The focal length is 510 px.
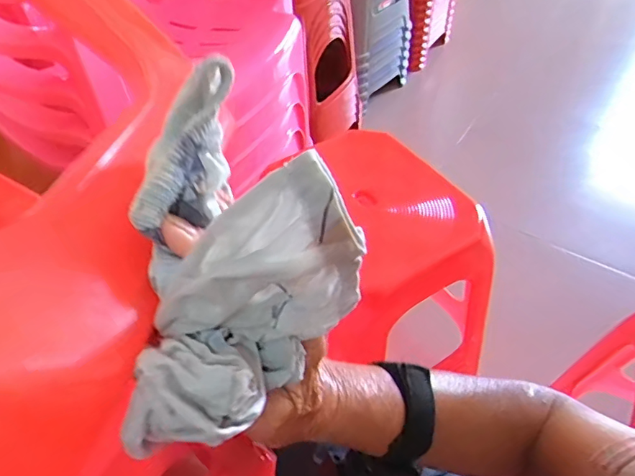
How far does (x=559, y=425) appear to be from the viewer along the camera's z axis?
13.24 inches

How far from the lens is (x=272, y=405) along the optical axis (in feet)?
0.766

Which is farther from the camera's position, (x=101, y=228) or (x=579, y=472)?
(x=579, y=472)

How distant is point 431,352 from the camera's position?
1349 millimetres

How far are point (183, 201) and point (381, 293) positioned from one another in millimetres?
580

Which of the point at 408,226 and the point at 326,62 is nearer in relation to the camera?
the point at 408,226

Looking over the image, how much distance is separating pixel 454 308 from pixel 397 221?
0.994 ft

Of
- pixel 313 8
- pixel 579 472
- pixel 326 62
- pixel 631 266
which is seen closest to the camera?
pixel 579 472

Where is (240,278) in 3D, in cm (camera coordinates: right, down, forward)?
(-2.8, 1.5, 18.6)

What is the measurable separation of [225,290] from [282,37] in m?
0.784

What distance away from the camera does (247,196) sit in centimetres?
18.3

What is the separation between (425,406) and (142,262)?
0.205 m

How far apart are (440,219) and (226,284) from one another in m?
0.611

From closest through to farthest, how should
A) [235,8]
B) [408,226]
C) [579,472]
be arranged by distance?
[579,472]
[408,226]
[235,8]

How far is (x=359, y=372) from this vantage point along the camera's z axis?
318 mm

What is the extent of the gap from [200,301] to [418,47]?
1778mm

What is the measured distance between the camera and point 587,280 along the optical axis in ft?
4.025

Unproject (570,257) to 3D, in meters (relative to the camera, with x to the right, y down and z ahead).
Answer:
(0.595, 0.045, 1.213)

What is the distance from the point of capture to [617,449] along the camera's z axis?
292 millimetres

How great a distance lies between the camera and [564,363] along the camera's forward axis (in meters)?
1.344

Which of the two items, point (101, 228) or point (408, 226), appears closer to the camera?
point (101, 228)

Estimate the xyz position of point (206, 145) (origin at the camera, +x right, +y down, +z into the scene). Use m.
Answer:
(-0.049, -0.041, 0.224)

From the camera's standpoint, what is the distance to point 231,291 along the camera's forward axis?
0.189 m
